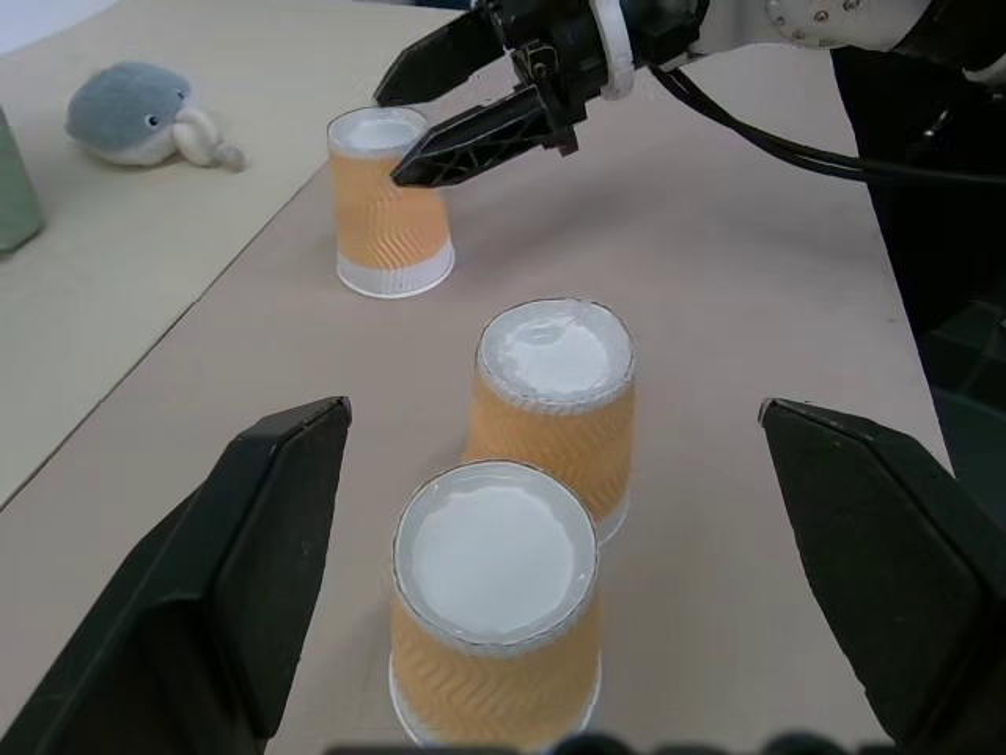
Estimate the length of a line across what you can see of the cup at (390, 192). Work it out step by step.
Real size ≈ 10.0 cm
Opposite edges: (384, 109), (398, 296)
Size in the image = √((398 - 384)² + (296 - 109)²) = 188 px
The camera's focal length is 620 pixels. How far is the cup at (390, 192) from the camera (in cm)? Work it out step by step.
Depth = focal length · real size / size in the image = 620 · 10.0 / 188 = 33.0 cm
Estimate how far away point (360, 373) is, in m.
0.312
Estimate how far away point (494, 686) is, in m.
0.151
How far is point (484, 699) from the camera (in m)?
0.155
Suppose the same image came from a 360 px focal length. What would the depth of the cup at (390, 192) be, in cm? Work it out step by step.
Depth = focal length · real size / size in the image = 360 · 10.0 / 188 = 19.1 cm
